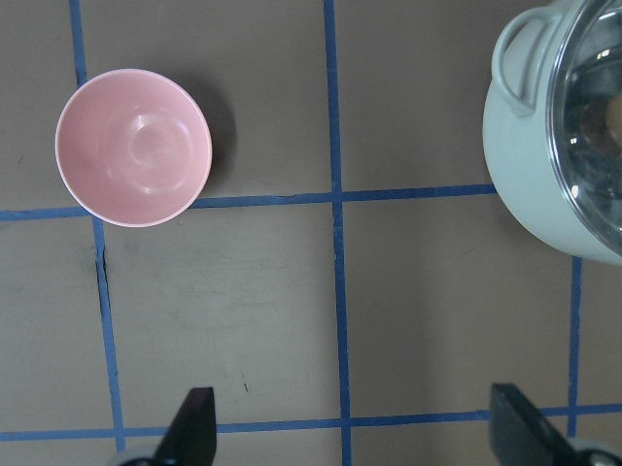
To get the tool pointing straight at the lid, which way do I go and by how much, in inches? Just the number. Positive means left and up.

[-8.9, +5.8]

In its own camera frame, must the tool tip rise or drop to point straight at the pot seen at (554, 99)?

up

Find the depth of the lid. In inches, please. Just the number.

15.5

